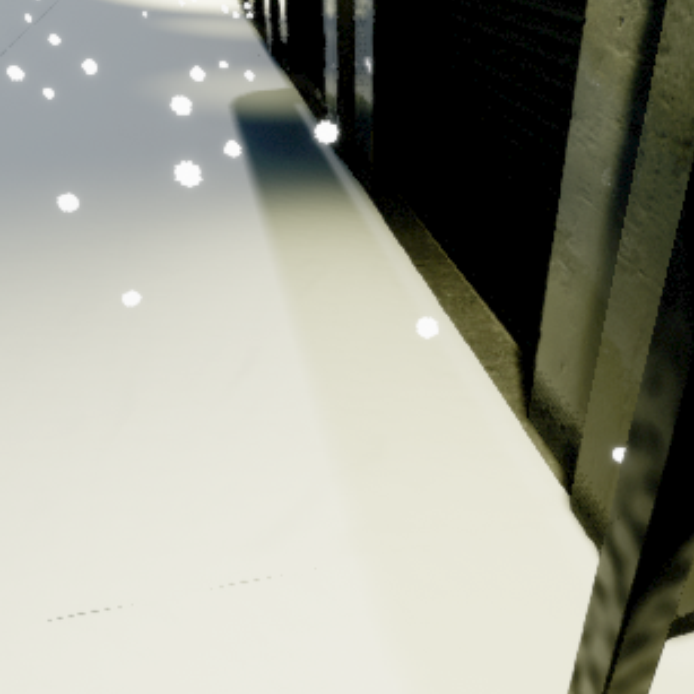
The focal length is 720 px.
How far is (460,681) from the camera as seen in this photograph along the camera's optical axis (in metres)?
2.98

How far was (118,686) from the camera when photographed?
311 cm

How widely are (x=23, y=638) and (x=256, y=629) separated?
95 cm

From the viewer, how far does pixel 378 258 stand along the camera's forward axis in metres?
6.99

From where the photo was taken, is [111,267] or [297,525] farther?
[111,267]

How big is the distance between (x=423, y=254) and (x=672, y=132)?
4.81 metres

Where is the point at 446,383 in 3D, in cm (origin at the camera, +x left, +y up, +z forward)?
(-73, -26, 504)

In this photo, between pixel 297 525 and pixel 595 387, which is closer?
pixel 595 387

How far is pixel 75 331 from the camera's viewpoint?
18.9ft

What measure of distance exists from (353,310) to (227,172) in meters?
3.92

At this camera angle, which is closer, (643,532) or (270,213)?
(643,532)

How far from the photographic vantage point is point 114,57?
15598 millimetres

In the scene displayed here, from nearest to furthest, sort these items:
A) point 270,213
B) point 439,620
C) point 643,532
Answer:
point 643,532
point 439,620
point 270,213

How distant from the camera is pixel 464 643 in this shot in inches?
124

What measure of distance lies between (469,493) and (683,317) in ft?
8.82

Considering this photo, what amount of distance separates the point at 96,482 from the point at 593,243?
299 cm

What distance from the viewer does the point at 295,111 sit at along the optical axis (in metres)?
12.2

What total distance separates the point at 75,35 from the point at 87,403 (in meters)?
15.3

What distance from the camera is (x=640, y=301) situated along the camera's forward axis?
297 centimetres

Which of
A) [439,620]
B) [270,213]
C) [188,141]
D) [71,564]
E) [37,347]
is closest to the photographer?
[439,620]

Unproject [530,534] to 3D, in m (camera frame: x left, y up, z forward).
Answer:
(-0.99, -1.01, 3.72)

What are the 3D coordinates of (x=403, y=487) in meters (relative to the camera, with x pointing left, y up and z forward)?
(-0.35, -0.80, 4.10)

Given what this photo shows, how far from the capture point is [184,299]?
6.22m
